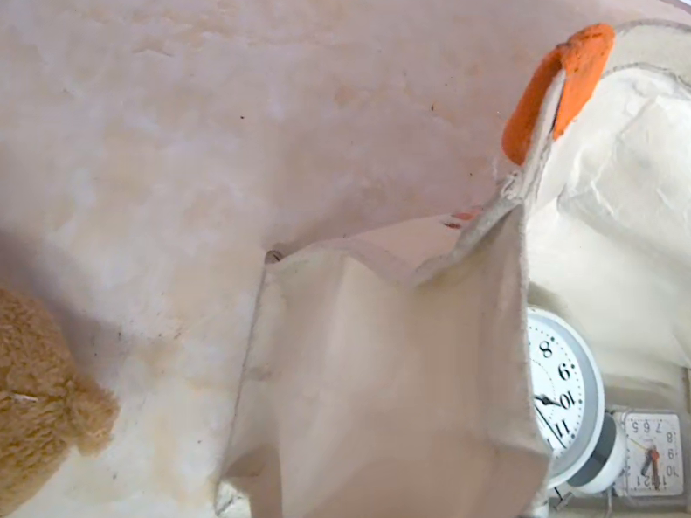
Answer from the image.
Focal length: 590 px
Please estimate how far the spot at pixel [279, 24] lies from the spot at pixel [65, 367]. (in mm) About 276mm.
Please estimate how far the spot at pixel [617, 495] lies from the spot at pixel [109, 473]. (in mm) About 315mm.
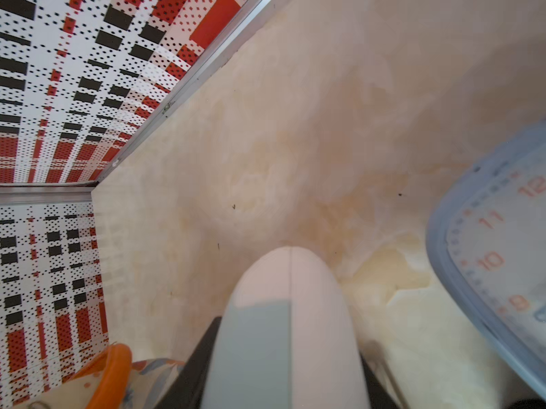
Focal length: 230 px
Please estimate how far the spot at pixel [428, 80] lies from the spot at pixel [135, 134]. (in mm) About 433mm.
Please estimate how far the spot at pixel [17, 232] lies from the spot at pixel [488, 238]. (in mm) About 735mm.
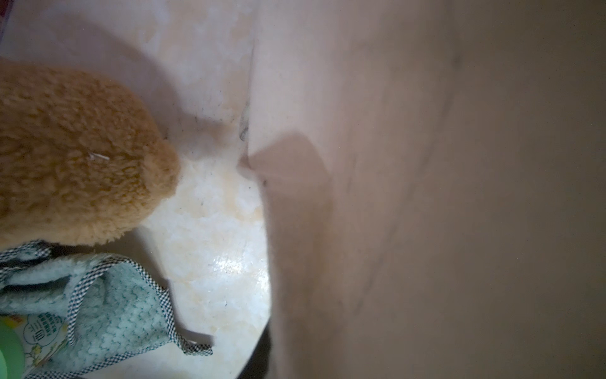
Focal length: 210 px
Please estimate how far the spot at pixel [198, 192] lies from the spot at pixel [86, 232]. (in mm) About 78mm.
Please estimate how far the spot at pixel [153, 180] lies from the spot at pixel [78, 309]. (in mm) About 125mm.
